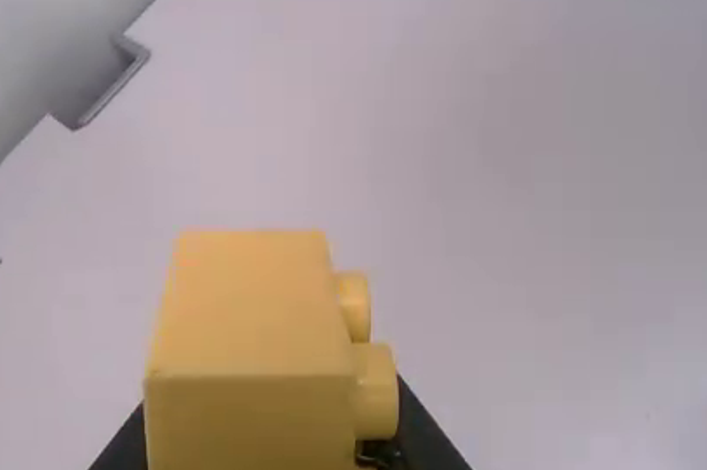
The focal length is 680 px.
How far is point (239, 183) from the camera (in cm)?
34.3
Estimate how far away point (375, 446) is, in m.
0.073
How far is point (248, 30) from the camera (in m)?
0.392
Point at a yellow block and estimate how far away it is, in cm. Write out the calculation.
Location: (262, 390)
Edges: (145, 402), (396, 402)
Apparent size = 396 − 145 = 251 px
Actual size ≈ 2.2 cm
Distance = focal length × actual size ÷ apparent size = 680 × 2.2 ÷ 251 = 6.0 cm
